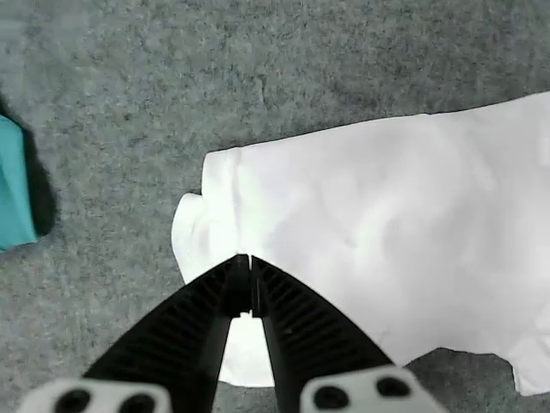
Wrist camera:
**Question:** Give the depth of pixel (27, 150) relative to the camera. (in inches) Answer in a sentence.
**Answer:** Its depth is about 8.4 inches.

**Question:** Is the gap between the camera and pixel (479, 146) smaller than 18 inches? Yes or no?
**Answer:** yes

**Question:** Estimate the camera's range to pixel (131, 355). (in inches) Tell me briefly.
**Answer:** Somewhere near 3.4 inches.

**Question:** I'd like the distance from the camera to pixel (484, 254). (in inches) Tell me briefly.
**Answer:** Around 8.1 inches.

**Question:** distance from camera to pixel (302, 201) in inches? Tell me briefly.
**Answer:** Approximately 8.0 inches.

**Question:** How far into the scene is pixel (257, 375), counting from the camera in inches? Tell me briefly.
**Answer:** Roughly 9.0 inches from the viewpoint.

